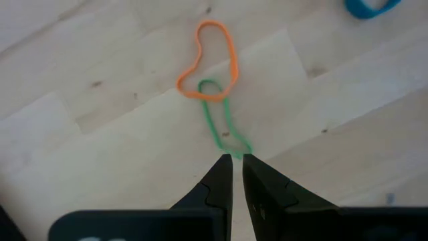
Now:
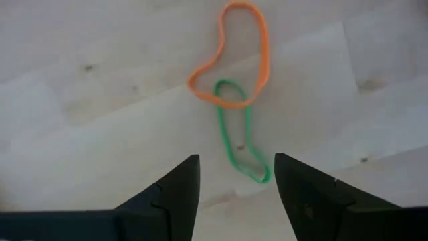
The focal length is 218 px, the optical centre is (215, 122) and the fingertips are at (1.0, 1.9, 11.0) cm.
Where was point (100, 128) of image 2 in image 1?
[109, 132]
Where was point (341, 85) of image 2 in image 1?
[294, 74]
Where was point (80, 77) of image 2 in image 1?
[90, 92]
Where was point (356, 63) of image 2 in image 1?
[302, 57]
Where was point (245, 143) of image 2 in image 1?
[228, 129]
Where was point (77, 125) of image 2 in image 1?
[90, 132]
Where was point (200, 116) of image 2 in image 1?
[189, 111]
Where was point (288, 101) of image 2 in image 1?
[257, 90]
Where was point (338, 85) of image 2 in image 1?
[292, 74]
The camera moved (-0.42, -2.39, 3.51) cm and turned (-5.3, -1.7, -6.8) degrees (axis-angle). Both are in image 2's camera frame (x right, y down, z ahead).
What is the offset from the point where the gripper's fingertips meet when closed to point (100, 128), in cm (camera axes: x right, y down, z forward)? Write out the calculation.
Match in image 1: (109, 132)
Lens distortion: small
With the camera's turn undone = (109, 132) rotated by (5.3, 1.7, 6.8) degrees = (117, 100)
Parallax in y = 100 - 128 = -28 px
Pixels from centre = 100 - 122 = -22 px
Depth = (focal length × move down - pixels from centre × move ahead) / parallax = (218 × (-2.39) - (-22) × 3.51) / (-28) = (-521.02 - (-77.22)) / (-28) = -443.8 / (-28) = 15.8 cm
Right of the camera = (x - centre x) × depth / focal length = (100 - 215) × 15.8 / 218 = -8.3 cm
Down from the camera = (y - centre y) × depth / focal length = (128 - 122) × 15.8 / 218 = 0.4 cm
Offset = (right, down, depth) - fingertips = (-8.3, 0.4, 15.8) - (1.0, 1.9, 11.0) = (-9.3, -1.5, 4.8) cm
Would closing now pinch that exact spot? no
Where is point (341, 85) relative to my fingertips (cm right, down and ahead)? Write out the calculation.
Match in image 1: (294, 74)
Lens distortion: small
With the camera's turn undone = (294, 74) rotated by (5.3, 1.7, 6.8) degrees = (310, 62)
Parallax in x = 310 - 341 = -31 px
Pixels from centre = 310 - 215 = 95 px
Depth = (focal length × move right - pixels from centre × move ahead) / parallax = (218 × (-0.42) - 95 × 3.51) / (-31) = (-91.56 - 333.45) / (-31) = -425.01 / (-31) = 13.7 cm
Right of the camera = (x - centre x) × depth / focal length = (341 - 215) × 13.7 / 218 = 7.9 cm
Down from the camera = (y - centre y) × depth / focal length = (85 - 122) × 13.7 / 218 = -2.3 cm
Offset = (right, down, depth) - fingertips = (7.9, -2.3, 13.7) - (1.0, 1.9, 11.0) = (6.9, -4.2, 2.7) cm
Would closing now pinch that exact spot? no
